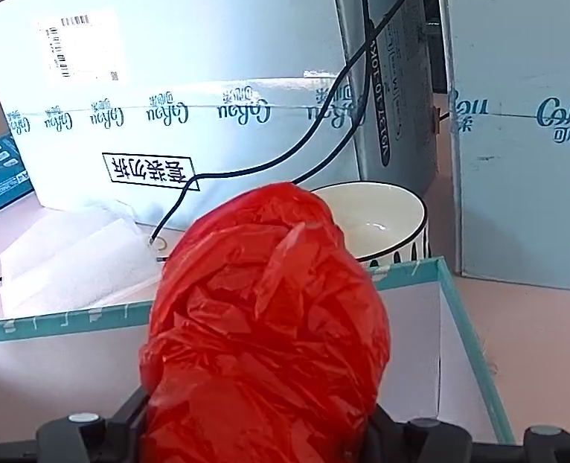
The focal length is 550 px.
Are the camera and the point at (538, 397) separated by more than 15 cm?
Yes.
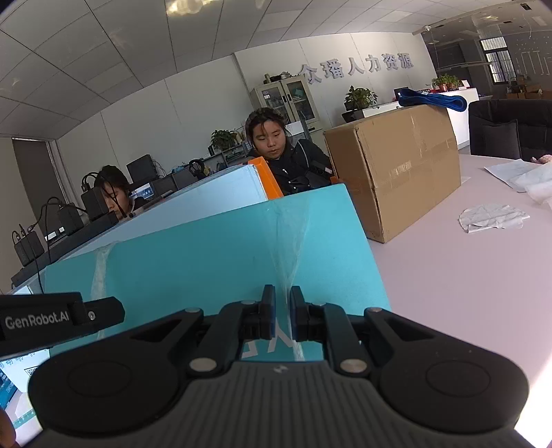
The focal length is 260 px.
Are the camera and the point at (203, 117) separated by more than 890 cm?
No.
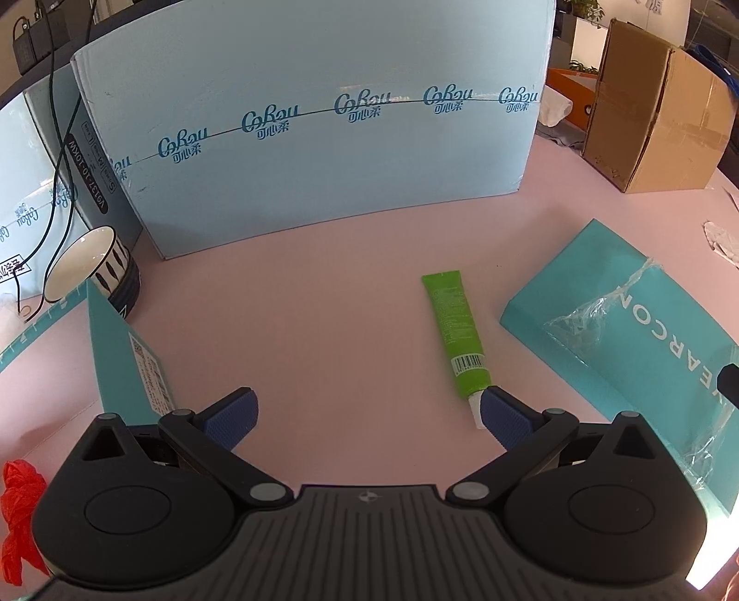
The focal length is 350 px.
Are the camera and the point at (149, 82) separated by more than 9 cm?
Yes.
